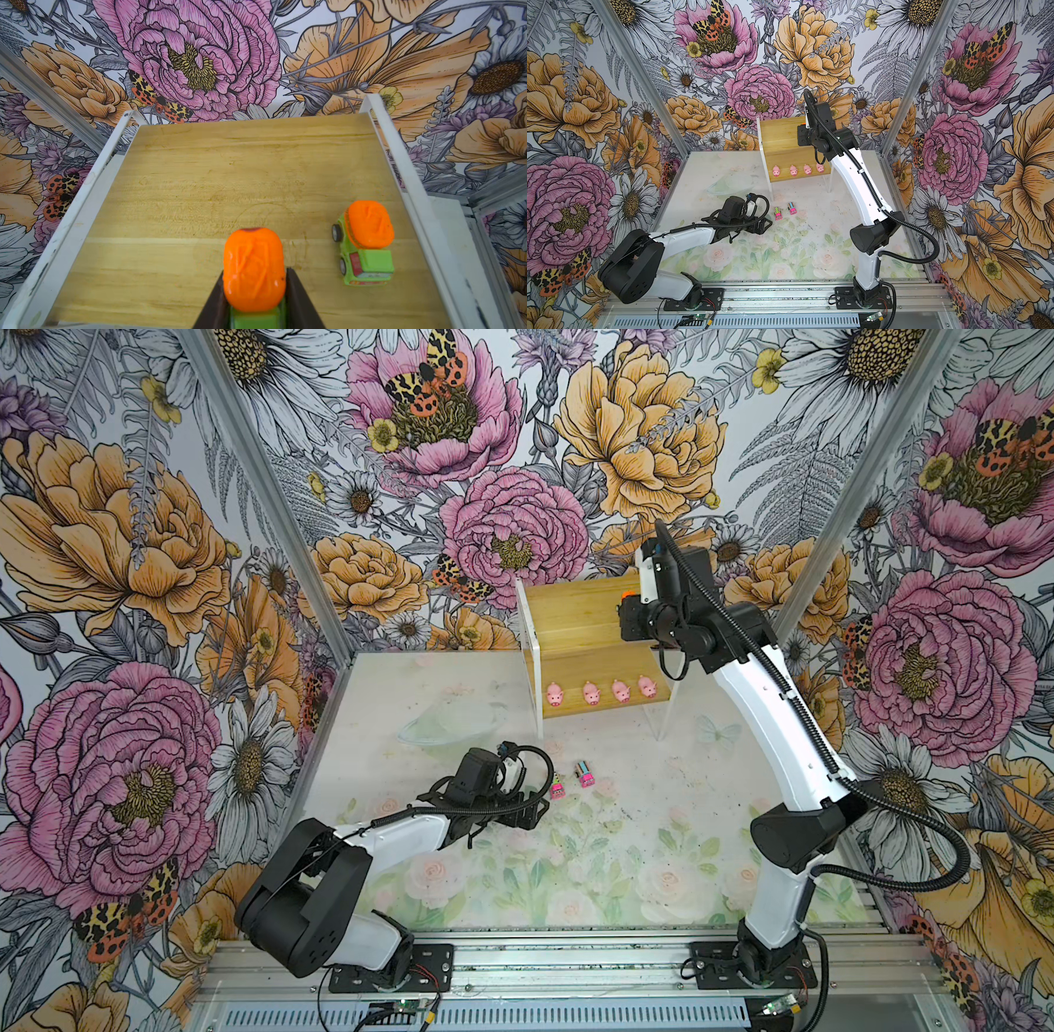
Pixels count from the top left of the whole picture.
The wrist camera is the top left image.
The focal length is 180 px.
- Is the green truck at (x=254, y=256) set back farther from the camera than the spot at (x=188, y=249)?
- No
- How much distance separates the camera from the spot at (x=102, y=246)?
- 16.8 centimeters
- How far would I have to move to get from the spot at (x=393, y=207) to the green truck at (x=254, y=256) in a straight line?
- 14.6 centimeters
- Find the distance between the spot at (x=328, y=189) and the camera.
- 17.4 centimeters
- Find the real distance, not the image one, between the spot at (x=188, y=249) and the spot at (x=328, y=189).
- 13.6 centimeters
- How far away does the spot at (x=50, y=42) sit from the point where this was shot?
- 40.2 centimeters
